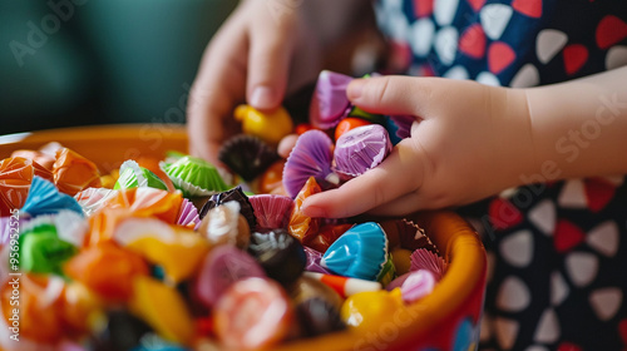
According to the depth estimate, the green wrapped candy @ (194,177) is 0.425 m from the camera.
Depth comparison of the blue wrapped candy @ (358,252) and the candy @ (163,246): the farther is the blue wrapped candy.
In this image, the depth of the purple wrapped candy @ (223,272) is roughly 0.317 m.
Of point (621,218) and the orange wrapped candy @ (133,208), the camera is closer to the orange wrapped candy @ (133,208).
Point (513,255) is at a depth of 0.480 m.
